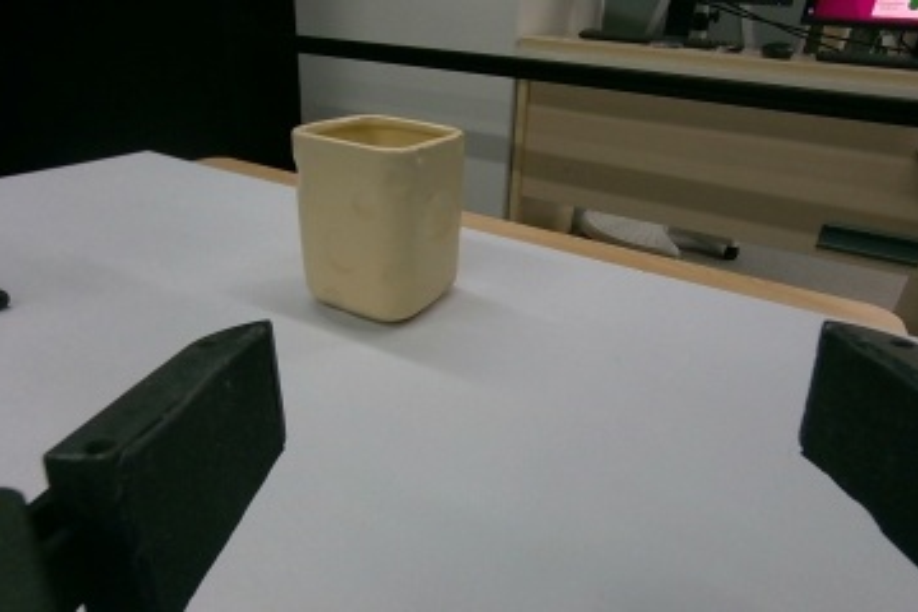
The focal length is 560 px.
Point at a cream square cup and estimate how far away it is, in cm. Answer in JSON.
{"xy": [378, 161], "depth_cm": 28.8}
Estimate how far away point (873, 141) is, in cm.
117.6
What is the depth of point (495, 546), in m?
0.204
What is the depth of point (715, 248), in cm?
210.2
